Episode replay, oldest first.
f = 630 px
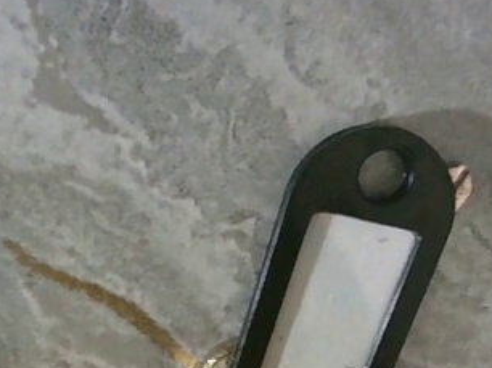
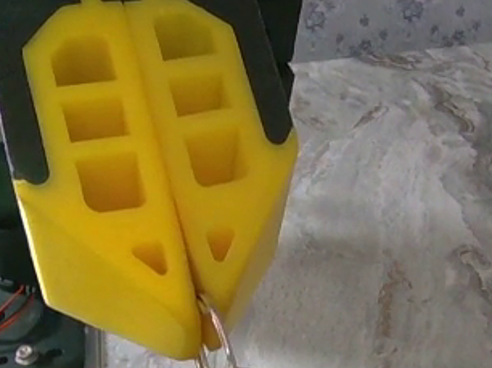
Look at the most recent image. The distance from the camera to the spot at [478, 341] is 408mm.
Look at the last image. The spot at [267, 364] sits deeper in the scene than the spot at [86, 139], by 283mm.
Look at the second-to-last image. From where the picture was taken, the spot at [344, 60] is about 75mm away.
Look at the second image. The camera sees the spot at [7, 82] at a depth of 110mm.
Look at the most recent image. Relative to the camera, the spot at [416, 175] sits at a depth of 544mm.
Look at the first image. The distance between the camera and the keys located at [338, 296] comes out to 79mm.
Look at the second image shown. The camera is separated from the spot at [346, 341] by 409mm.
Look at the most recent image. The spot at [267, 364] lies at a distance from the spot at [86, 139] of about 312mm.
